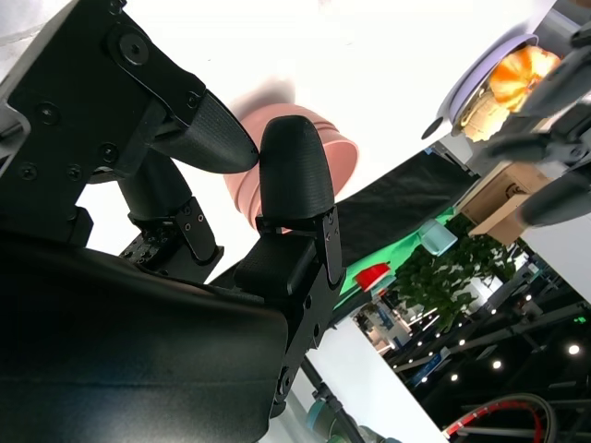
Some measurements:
### Which is closer: the surface at 349,170, the surface at 329,31?
surface at 329,31

### Please tell me the depth of the surface at 351,32 as seen from the camera. Give it in m. Number only.
0.338

### From the camera, how far is the surface at 356,357, in m? Number only.
2.025

### Out of the surface at 213,19 and the surface at 537,266, which one is the farther away?
surface at 537,266

### How far would I have to move to get from the surface at 351,32 to the surface at 349,170 in a straight line, in m? Number only.
0.132

### Find the depth of the surface at 471,284. Give it in m. Number only.
3.705

### What's the straight distance from the surface at 471,284 over to the surface at 329,31, in m? Number only.
3.891

